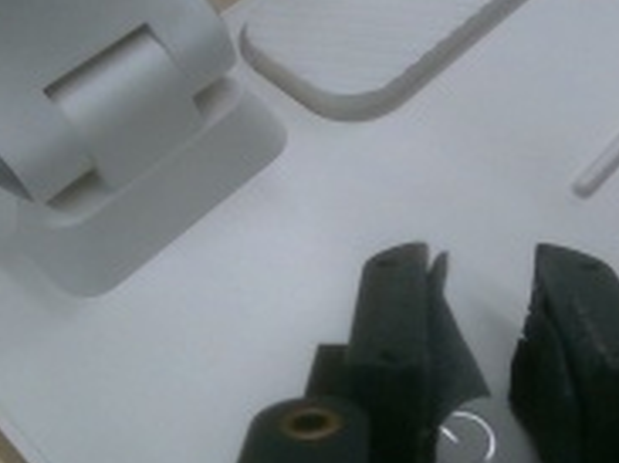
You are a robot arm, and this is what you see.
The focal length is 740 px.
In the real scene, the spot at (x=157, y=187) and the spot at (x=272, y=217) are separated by 2.0 centimetres, point to point.
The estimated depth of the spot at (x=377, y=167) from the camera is 13.4 centimetres.
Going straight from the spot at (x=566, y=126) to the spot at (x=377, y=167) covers 3.7 centimetres.
